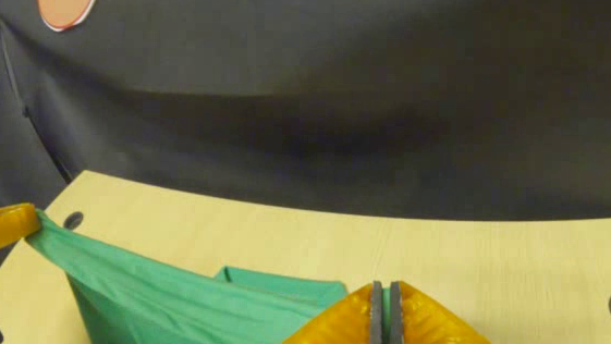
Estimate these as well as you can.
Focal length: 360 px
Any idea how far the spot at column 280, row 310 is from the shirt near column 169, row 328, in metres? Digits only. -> 0.123
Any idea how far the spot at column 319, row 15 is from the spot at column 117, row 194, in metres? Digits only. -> 0.520
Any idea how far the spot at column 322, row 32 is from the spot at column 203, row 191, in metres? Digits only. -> 0.419
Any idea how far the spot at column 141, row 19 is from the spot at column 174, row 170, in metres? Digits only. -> 0.315
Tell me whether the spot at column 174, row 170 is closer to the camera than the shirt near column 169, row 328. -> no
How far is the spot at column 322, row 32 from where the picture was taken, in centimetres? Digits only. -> 30.3
